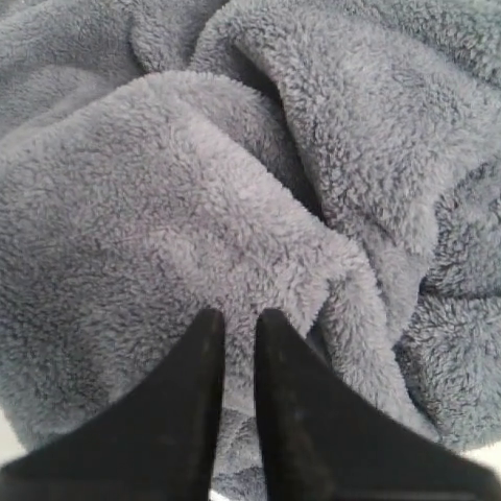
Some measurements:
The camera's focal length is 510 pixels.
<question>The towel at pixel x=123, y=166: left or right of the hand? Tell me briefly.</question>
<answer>Should be left.</answer>
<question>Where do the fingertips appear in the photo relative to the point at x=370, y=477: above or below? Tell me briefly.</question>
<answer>The fingertips appear above the point at x=370, y=477 in the photo.</answer>
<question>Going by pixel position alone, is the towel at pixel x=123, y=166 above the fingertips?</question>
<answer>Yes.</answer>
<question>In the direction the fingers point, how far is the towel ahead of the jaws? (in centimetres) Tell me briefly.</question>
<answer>Still 5.8 centimeters.</answer>
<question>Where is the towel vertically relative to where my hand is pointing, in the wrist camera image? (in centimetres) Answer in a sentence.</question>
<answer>Offset is 3.6 centimeters up.</answer>
